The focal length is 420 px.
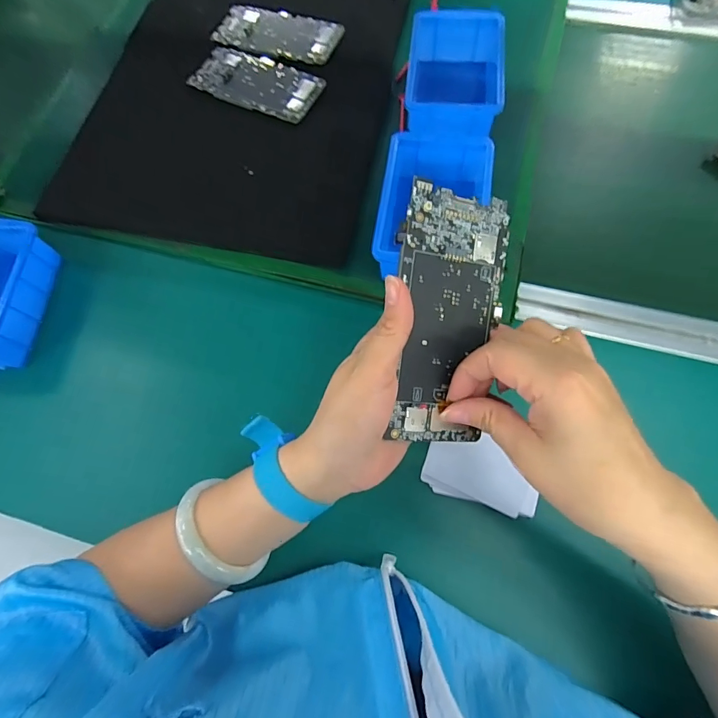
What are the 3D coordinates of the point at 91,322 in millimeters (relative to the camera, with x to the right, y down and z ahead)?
(-301, -41, 474)

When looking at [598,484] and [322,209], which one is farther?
[322,209]

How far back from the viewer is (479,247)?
10.36 inches

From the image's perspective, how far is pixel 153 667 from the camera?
237 mm

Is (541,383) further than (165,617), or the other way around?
(165,617)

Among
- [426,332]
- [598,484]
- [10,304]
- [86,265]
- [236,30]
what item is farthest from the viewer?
[236,30]

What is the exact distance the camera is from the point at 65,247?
45.3 cm

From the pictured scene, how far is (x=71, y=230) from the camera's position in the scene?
44.6 centimetres

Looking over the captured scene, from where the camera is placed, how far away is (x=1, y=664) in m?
0.221

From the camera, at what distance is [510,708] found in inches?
9.27

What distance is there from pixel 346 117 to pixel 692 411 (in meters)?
0.594

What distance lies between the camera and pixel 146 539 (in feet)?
0.915

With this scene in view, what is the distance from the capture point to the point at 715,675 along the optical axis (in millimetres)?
245

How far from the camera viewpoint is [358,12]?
1.756ft

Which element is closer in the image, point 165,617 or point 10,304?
point 165,617

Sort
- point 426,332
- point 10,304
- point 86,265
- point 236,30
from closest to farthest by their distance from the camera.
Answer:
point 426,332
point 10,304
point 86,265
point 236,30

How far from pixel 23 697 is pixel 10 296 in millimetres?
345

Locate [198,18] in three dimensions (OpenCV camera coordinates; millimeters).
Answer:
(-204, -433, 531)

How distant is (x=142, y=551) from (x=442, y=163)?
1.393 ft

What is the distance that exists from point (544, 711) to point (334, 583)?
5.46 inches

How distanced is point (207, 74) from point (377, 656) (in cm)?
60.8

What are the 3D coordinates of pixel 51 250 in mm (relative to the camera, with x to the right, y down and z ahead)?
(-329, -116, 450)

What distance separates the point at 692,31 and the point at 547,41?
7.71 inches
